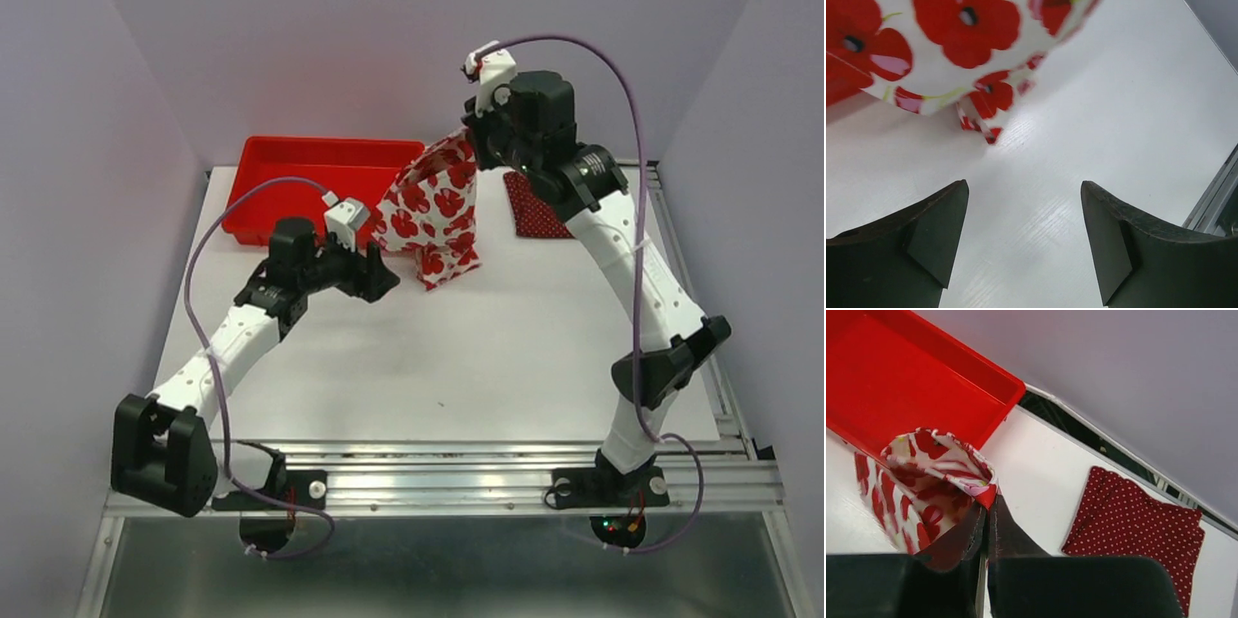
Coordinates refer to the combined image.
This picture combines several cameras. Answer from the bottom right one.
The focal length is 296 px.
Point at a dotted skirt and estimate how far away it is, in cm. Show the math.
Pixel: (1133, 525)
Edges: (1077, 511), (1195, 565)
Size in pixels = sqrt((1195 - 1077)^2 + (565 - 511)^2) = 130 px
Real size ≈ 24.5 cm
Depth = focal length * real size / size in pixels = 296 * 24.5 / 130 = 55.8 cm
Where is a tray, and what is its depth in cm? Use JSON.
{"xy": [873, 380], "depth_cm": 61.4}
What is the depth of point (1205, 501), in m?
0.652
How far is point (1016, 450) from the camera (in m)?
0.612
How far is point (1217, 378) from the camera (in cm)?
43.2
